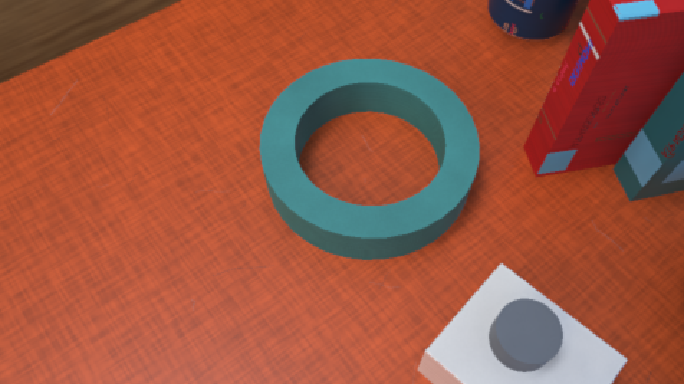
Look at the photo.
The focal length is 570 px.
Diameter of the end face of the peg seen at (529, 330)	3 cm
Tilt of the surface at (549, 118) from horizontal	90°
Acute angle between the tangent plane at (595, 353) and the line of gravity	90°
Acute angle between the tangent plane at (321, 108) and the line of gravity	0°
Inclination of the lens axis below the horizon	58°
